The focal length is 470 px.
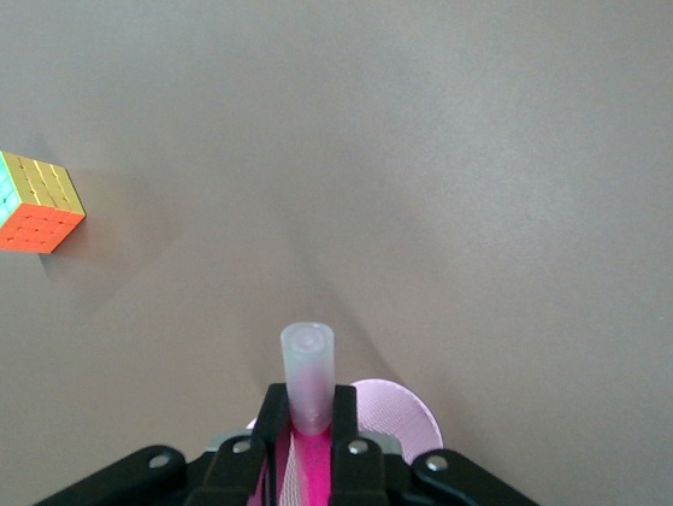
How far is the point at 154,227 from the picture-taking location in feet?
1.273

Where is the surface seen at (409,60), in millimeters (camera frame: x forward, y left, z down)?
(307, -48, -127)

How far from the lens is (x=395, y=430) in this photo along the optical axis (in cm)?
27.6

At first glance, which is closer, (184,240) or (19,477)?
(184,240)

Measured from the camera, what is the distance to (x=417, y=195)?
297 millimetres

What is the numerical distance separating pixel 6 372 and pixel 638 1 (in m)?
0.586

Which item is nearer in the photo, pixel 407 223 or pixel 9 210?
pixel 407 223

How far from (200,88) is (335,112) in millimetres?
128

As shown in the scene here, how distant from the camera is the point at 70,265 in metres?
0.428

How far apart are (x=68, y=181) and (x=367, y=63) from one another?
0.300 metres

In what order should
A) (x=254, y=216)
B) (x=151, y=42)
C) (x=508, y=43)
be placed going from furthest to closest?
1. (x=151, y=42)
2. (x=254, y=216)
3. (x=508, y=43)

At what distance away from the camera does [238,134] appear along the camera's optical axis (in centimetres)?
36.0

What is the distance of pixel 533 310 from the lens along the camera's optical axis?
26.3 centimetres

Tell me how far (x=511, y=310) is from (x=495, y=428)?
0.225 feet

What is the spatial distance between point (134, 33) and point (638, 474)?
494mm

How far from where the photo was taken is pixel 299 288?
0.327 metres

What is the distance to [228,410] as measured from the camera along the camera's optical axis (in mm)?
343

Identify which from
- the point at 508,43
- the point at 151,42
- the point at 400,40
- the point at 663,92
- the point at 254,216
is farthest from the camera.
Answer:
the point at 151,42

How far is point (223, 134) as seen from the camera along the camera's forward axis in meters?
0.367

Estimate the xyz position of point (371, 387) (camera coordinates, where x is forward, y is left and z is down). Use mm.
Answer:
(292, -22, 84)

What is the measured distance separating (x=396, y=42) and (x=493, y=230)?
14.2 centimetres

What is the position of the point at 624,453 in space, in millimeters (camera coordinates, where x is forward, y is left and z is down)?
(239, -150, 104)
